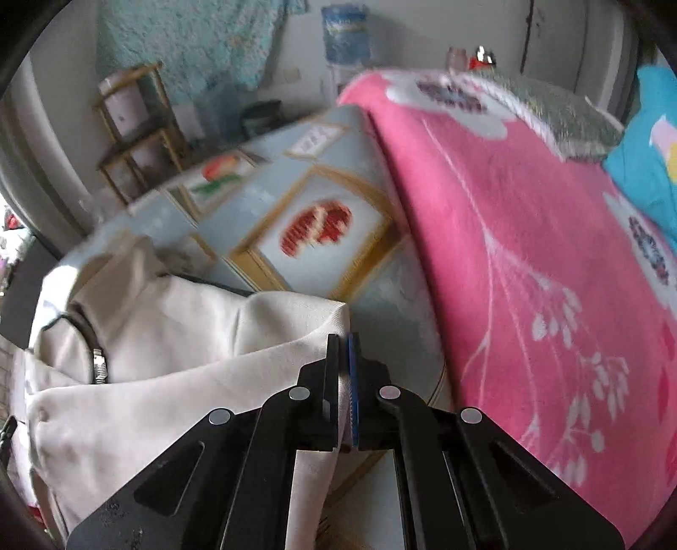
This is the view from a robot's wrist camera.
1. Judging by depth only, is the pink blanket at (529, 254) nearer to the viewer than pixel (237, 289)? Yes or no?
Yes
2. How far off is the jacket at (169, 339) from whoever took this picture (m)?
0.165
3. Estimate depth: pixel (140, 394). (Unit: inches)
5.0
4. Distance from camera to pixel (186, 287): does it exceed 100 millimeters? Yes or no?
Yes
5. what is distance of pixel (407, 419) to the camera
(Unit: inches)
2.6
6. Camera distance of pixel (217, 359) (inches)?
6.1
